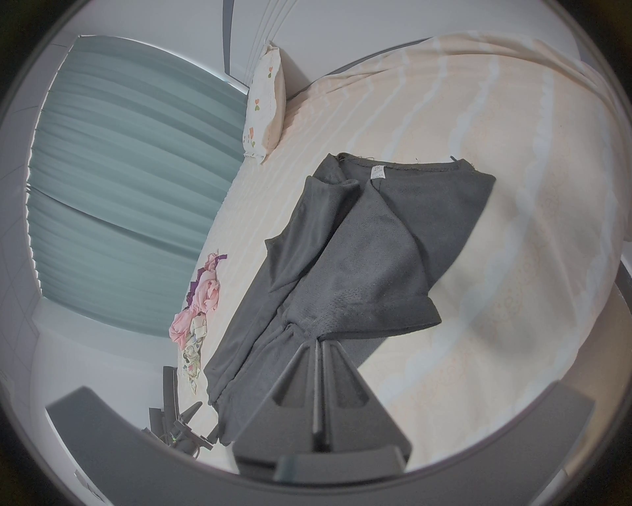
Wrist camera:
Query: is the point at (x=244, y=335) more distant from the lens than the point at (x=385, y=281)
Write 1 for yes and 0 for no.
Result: 1
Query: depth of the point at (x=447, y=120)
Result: I'd say 12 centimeters.
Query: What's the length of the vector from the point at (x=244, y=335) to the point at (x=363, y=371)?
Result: It's about 23 centimeters.
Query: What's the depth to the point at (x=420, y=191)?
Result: Roughly 13 centimeters from the viewpoint.
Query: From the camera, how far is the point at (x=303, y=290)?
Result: Approximately 18 centimeters.
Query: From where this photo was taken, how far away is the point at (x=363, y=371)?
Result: Roughly 12 centimeters.
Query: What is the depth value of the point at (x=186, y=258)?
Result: Looks like 153 centimeters.
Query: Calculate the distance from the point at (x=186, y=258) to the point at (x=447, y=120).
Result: The distance is about 206 centimeters.
